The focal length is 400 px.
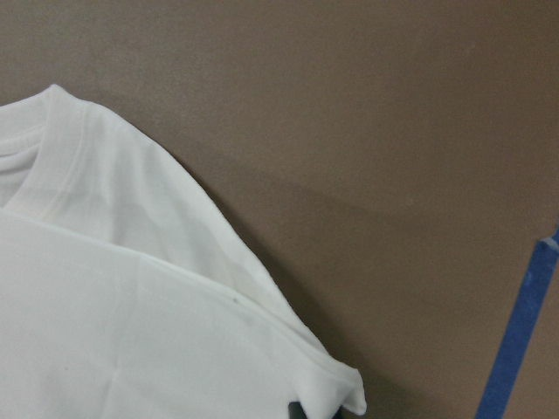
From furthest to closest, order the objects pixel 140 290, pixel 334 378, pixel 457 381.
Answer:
pixel 140 290, pixel 457 381, pixel 334 378

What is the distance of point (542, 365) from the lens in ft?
0.555

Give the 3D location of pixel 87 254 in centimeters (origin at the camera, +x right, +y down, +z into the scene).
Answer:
(-9.9, 2.4, 20.8)

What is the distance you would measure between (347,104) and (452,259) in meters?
0.086

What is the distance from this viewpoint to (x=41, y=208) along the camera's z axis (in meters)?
0.215

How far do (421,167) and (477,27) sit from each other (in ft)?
0.224

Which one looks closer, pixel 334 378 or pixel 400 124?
pixel 334 378

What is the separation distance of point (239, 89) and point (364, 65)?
0.062 metres

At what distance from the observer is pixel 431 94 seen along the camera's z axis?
0.185 metres

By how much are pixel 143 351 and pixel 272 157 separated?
114 mm

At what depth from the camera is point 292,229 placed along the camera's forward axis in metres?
0.193

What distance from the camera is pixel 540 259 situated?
172mm

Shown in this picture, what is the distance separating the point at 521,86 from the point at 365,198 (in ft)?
0.275

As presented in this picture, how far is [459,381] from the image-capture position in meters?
0.175

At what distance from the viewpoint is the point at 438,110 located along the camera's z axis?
18.4 cm

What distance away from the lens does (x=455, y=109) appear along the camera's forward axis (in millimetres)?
182

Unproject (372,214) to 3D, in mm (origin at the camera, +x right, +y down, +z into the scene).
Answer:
(42, 3, 186)

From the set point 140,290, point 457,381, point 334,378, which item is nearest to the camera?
point 334,378

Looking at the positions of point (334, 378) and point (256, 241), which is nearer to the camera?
point (334, 378)

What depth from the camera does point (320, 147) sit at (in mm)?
193

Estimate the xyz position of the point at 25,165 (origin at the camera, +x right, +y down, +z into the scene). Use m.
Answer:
(-0.137, -0.023, 0.217)

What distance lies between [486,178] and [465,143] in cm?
1.8
